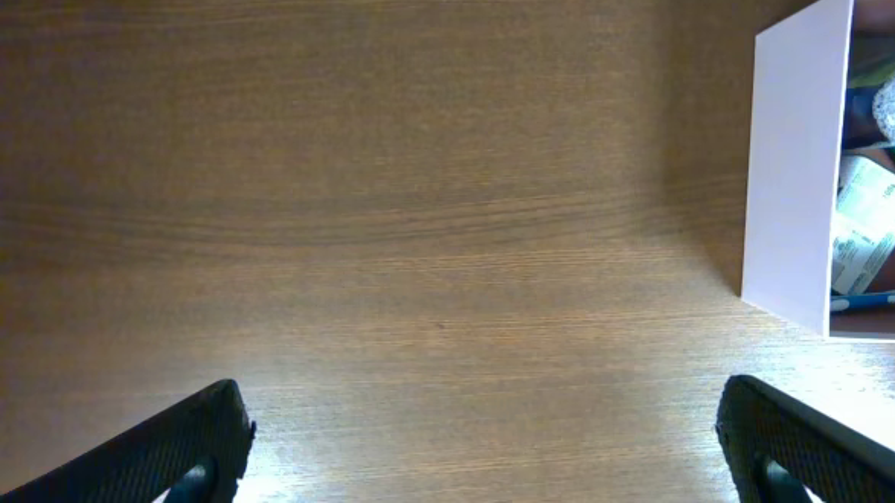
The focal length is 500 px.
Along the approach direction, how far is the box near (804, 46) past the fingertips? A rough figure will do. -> Roughly 24 centimeters ahead of the tips.
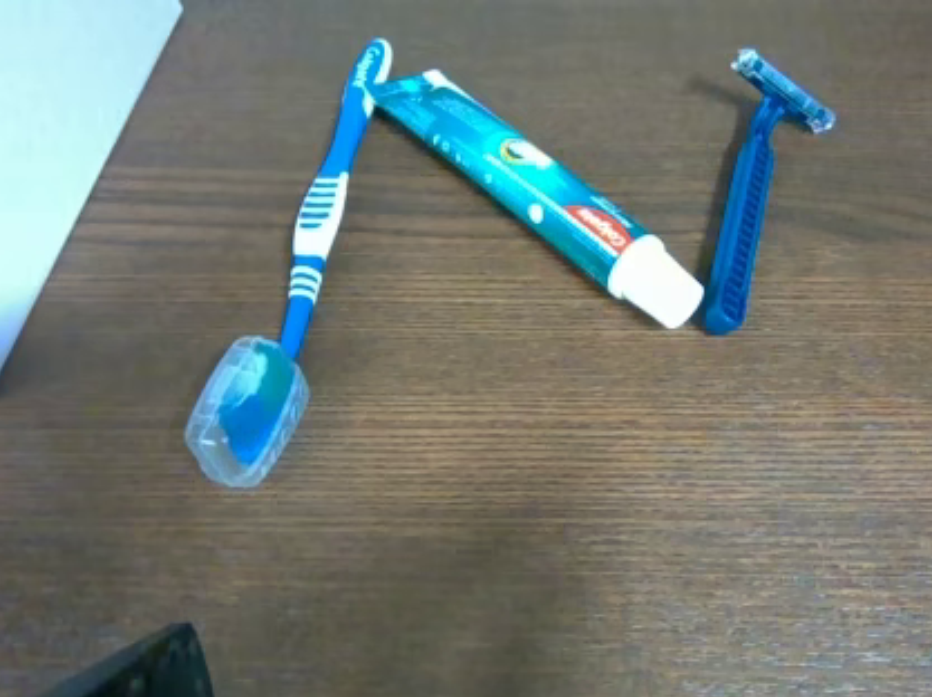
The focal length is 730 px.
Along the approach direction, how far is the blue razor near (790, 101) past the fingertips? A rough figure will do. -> Roughly 22 centimeters ahead of the tips.
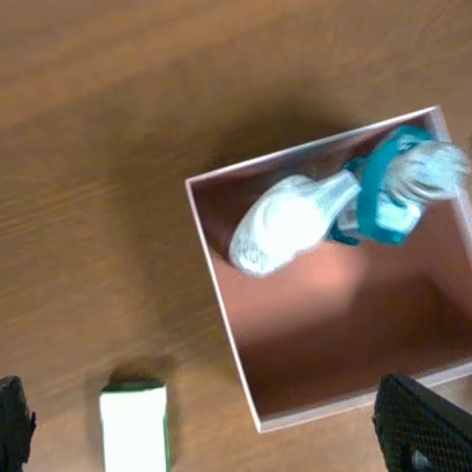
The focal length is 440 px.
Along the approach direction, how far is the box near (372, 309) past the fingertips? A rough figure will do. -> Roughly 27 centimeters ahead of the tips.
